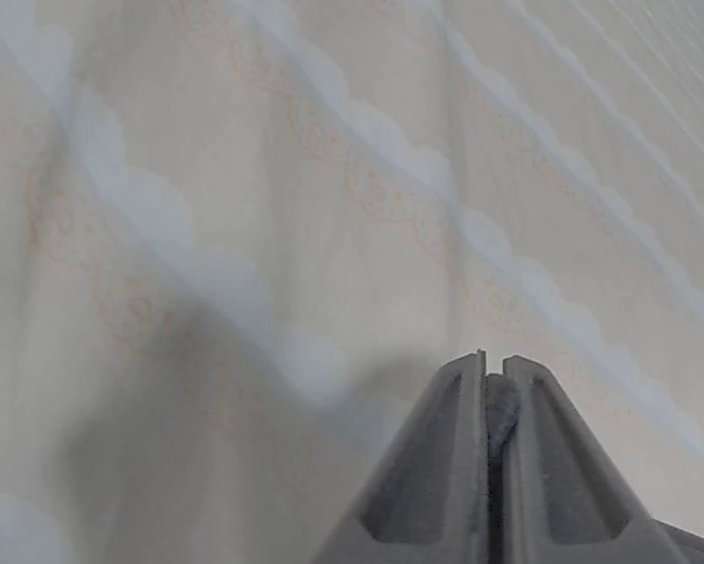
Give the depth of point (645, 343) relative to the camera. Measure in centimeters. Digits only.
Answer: 18.7
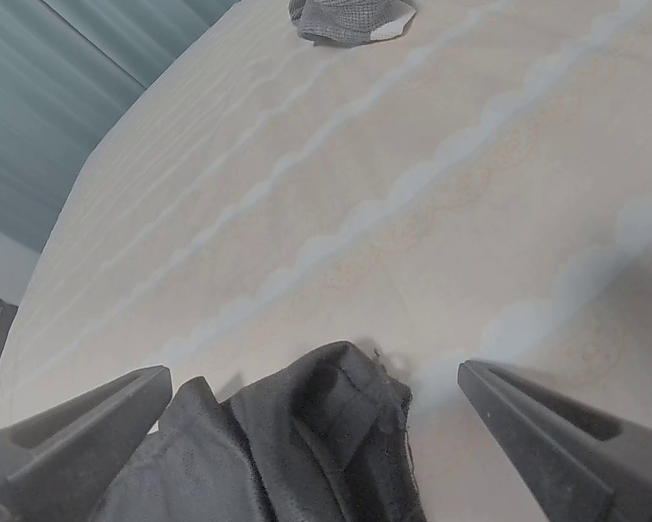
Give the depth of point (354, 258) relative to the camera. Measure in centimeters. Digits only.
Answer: 13.8
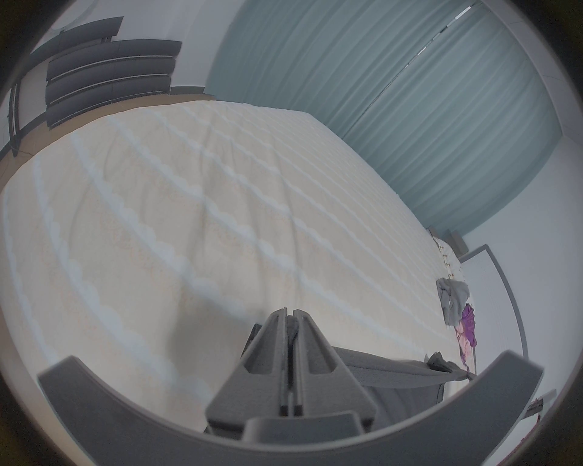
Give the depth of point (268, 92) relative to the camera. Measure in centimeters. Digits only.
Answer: 118.9
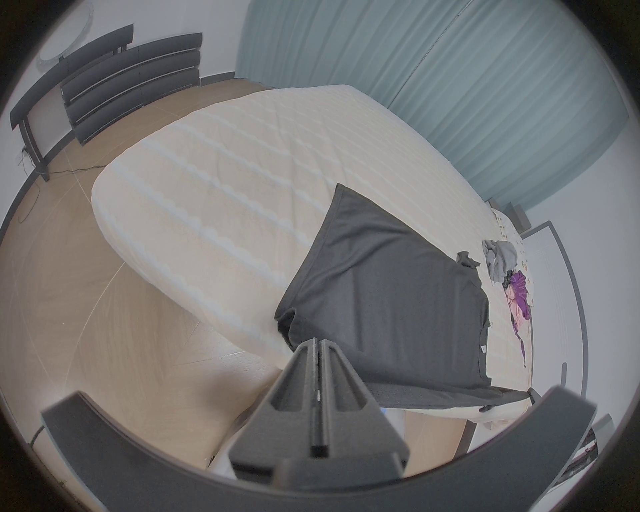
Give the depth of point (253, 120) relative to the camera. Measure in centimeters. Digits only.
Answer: 34.7
